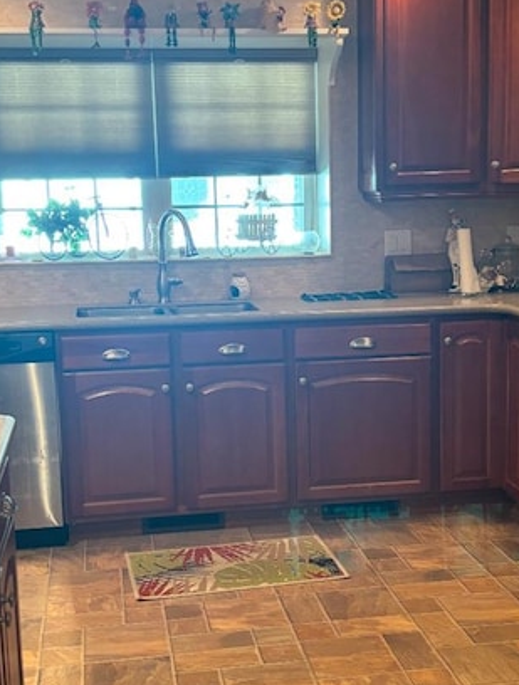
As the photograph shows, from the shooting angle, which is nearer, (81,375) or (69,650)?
(69,650)

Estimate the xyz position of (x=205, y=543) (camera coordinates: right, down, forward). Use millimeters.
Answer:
(-216, 810, 4342)

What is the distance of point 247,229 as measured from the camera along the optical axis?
4970 mm

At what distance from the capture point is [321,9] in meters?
4.79

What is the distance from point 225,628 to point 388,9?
2.60 m

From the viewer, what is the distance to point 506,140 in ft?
14.9

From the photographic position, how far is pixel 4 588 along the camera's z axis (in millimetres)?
2216

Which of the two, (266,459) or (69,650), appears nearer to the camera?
(69,650)

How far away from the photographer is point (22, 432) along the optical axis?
13.9 feet

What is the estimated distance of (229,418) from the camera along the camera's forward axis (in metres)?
4.40

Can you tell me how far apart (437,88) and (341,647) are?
2414 mm

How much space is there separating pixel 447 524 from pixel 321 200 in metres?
1.59

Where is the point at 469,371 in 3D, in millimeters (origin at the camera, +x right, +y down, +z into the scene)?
(878, 124, 4494)

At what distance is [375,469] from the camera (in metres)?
4.53

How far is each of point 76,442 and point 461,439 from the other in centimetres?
159

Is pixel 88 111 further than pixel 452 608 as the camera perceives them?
Yes

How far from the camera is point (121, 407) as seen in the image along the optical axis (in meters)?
4.31

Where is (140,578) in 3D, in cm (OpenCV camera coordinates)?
(-44, 87, 397)

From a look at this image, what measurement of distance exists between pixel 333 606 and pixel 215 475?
3.18ft

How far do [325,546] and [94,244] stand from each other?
5.60ft

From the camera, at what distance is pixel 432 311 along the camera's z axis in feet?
14.6
